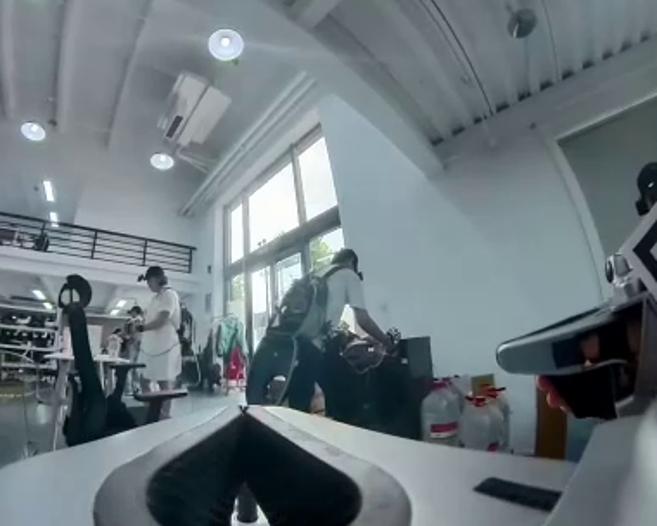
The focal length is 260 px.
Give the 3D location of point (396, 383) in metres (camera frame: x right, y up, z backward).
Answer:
(0.590, -0.954, -2.085)

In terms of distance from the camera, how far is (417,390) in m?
2.01

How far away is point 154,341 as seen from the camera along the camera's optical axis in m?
2.03

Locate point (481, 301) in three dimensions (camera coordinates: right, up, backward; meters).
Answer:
(1.486, -0.347, -2.523)

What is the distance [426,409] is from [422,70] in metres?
2.63

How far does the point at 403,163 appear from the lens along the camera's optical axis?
3.22 m

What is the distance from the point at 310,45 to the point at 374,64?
2.322 ft

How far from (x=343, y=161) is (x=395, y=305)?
217.6 cm

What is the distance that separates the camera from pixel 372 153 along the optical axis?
139.10 inches

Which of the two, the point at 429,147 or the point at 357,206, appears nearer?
the point at 429,147

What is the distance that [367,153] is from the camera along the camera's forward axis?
3.59 meters

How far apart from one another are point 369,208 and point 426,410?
2.42m

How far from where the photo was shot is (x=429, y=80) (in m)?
2.07

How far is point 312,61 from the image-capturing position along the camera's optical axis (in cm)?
149.3

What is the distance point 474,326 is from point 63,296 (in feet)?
10.53

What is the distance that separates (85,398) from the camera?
747 millimetres

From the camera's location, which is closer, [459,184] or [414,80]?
[414,80]

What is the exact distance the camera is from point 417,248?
3.02m

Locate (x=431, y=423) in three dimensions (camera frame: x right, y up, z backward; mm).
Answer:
(837, -1166, -1841)

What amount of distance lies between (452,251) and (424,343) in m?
1.01
